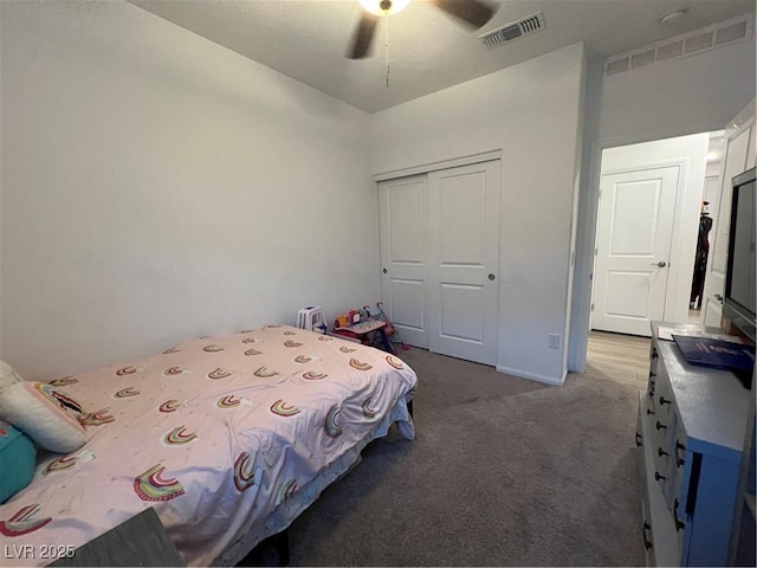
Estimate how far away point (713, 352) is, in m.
1.298
